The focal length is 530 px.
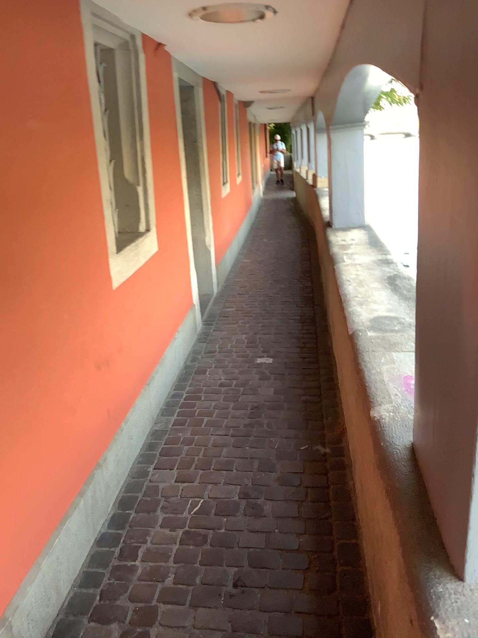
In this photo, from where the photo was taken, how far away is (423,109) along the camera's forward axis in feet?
3.48

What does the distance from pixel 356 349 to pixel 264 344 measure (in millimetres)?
1717

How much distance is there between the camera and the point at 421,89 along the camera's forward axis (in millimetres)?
1084

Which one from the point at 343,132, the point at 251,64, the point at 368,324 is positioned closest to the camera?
the point at 368,324

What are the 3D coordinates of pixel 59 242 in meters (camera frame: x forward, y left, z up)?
(1.82, 0.62, 0.26)

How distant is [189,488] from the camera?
2.27m

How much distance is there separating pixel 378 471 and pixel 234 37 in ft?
8.49

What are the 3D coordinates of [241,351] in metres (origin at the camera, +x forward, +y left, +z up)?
(3.75, -0.01, -0.24)

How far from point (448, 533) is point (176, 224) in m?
3.00

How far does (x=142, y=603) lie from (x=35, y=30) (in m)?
1.84

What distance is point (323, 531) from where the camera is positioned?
1.97 meters

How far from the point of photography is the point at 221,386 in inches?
127

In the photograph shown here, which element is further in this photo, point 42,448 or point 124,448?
point 124,448

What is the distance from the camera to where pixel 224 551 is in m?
1.90

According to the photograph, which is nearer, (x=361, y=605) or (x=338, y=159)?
(x=361, y=605)

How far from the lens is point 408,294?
2.71 meters

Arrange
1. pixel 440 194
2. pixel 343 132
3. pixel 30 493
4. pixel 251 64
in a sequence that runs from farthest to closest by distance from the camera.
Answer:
pixel 343 132 > pixel 251 64 > pixel 30 493 > pixel 440 194

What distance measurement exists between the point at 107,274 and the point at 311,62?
2.72 m

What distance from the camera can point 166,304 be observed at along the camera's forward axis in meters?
3.39

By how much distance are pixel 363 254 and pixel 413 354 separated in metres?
2.17

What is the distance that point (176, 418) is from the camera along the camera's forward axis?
9.43 ft

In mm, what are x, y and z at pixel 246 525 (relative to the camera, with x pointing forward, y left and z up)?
(2023, -25, -795)

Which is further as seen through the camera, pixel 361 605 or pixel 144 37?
pixel 144 37
